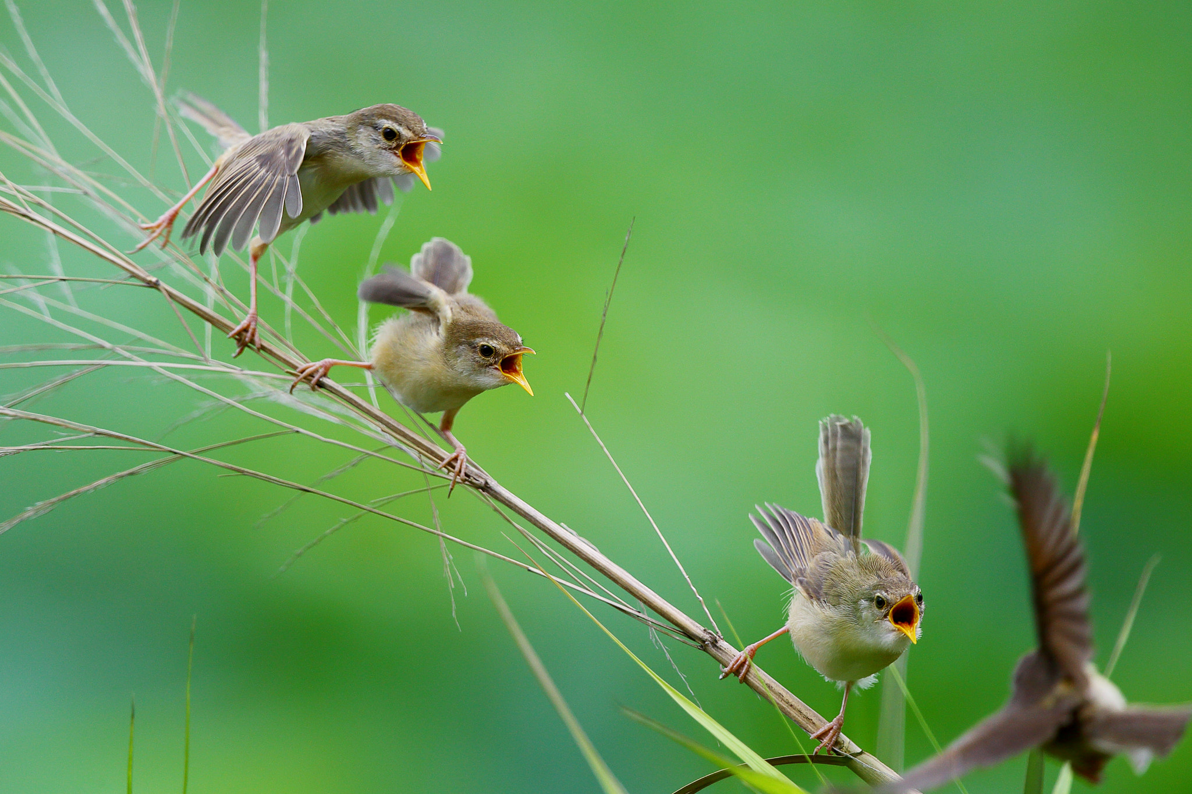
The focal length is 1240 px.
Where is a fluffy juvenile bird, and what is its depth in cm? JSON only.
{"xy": [839, 577], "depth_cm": 34.0}
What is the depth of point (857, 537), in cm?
34.3
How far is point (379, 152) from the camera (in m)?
0.327
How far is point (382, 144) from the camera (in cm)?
32.8
